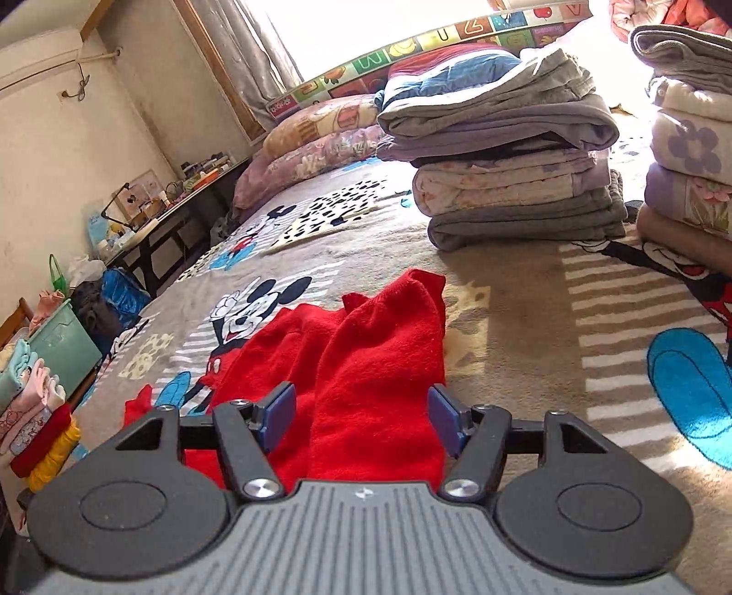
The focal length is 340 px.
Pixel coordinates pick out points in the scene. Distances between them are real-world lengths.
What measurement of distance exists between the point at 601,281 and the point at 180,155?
8.037 ft

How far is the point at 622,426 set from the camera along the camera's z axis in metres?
0.162

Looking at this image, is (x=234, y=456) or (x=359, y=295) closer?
(x=234, y=456)

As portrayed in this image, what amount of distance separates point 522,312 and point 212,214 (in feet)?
7.460

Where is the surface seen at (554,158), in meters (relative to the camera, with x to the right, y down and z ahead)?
(0.201, -0.158, 0.290)

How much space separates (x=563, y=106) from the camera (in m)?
0.239

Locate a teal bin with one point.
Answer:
[63, 347]

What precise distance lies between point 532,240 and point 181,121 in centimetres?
227.0

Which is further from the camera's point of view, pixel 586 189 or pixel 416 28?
pixel 416 28

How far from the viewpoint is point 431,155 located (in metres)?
0.353

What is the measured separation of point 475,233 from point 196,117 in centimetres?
210.7

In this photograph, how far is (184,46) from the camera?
1.384m

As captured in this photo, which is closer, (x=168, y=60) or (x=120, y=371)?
(x=120, y=371)

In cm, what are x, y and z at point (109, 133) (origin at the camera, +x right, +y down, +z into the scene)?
(-165.1, -114.7, 154.3)

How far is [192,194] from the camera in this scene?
1.496 meters

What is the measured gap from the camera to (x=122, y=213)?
1.628 m

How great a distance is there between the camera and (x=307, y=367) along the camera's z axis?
323 mm

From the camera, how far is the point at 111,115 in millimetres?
1541
